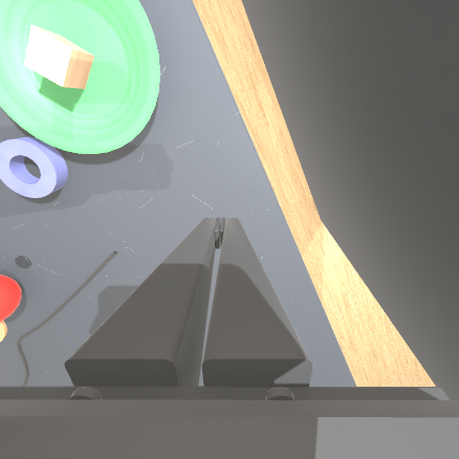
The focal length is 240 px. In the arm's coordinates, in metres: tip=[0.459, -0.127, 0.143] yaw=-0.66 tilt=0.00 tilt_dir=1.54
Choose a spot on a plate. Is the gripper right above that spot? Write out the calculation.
Plate: at (80, 18)
Spot straight below the gripper: (230, 164)
Error right in the picture ≈ -0.133 m
Error up in the picture ≈ 0.135 m
Picture right, in the arm's axes = (cos(yaw), sin(yaw)) = (cos(-0.66), sin(-0.66)) = (0.790, -0.613)
Picture up, in the arm's axes = (-sin(yaw), cos(yaw)) = (0.613, 0.790)
Move = error right × picture right + error up × picture up = -0.133 × (0.790, -0.613) + 0.135 × (0.613, 0.790) = (-0.022, 0.188) m
Goal = tip + move = (0.459, -0.127) + (-0.022, 0.188) = (0.437, 0.061) m
Length of the move = √((-0.022)² + 0.188²) = 0.189 m
Lined up (within 0.02 m)? 0.189 ≥ 0.02, so no
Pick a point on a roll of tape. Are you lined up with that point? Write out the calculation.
Roll of tape: at (20, 174)
Spot straight below the gripper: (230, 164)
Error right in the picture ≈ -0.235 m
Error up in the picture ≈ -0.007 m
Picture right, in the arm's axes = (cos(yaw), sin(yaw)) = (cos(-0.66), sin(-0.66)) = (0.790, -0.613)
Picture up, in the arm's axes = (-sin(yaw), cos(yaw)) = (0.613, 0.790)
Move = error right × picture right + error up × picture up = -0.235 × (0.790, -0.613) + (-0.007) × (0.613, 0.790) = (-0.190, 0.139) m
Goal = tip + move = (0.459, -0.127) + (-0.190, 0.139) = (0.269, 0.012) m
Length of the move = √((-0.190)² + 0.139²) = 0.235 m
Lined up (within 0.02 m)? 0.235 ≥ 0.02, so no
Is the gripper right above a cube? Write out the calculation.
Cube: at (58, 59)
Spot straight below the gripper: (230, 164)
Error right in the picture ≈ -0.141 m
Error up in the picture ≈ 0.098 m
Picture right, in the arm's axes = (cos(yaw), sin(yaw)) = (cos(-0.66), sin(-0.66)) = (0.790, -0.613)
Picture up, in the arm's axes = (-sin(yaw), cos(yaw)) = (0.613, 0.790)
Move = error right × picture right + error up × picture up = -0.141 × (0.790, -0.613) + 0.098 × (0.613, 0.790) = (-0.051, 0.164) m
Goal = tip + move = (0.459, -0.127) + (-0.051, 0.164) = (0.408, 0.037) m
Length of the move = √((-0.051)² + 0.164²) = 0.172 m
Lined up (within 0.02 m)? 0.172 ≥ 0.02, so no
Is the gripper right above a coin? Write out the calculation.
Coin: at (23, 262)
Spot straight below the gripper: (230, 164)
Error right in the picture ≈ -0.288 m
Error up in the picture ≈ -0.133 m
Picture right, in the arm's axes = (cos(yaw), sin(yaw)) = (cos(-0.66), sin(-0.66)) = (0.790, -0.613)
Picture up, in the arm's axes = (-sin(yaw), cos(yaw)) = (0.613, 0.790)
Move = error right × picture right + error up × picture up = -0.288 × (0.790, -0.613) + (-0.133) × (0.613, 0.790) = (-0.309, 0.071) m
Goal = tip + move = (0.459, -0.127) + (-0.309, 0.071) = (0.150, -0.056) m
Length of the move = √((-0.309)² + 0.071²) = 0.317 m
Lined up (within 0.02 m)? 0.317 ≥ 0.02, so no
